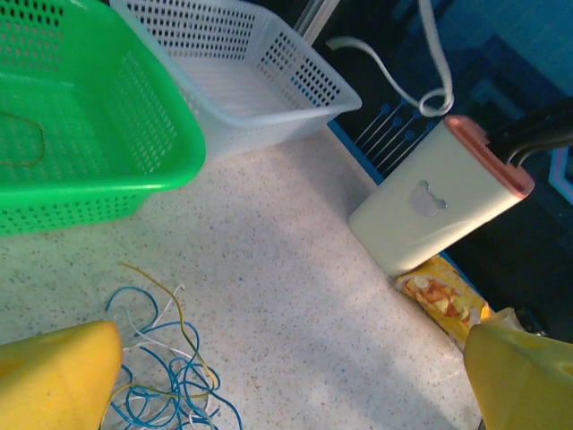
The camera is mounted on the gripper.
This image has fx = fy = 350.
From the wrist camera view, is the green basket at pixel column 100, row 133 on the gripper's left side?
yes

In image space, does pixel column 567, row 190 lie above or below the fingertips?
above

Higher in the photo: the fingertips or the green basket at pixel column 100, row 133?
the green basket at pixel column 100, row 133

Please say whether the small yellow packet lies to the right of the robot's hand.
yes

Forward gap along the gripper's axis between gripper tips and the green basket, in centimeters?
30.6 cm

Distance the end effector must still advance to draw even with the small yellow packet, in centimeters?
32.0 cm

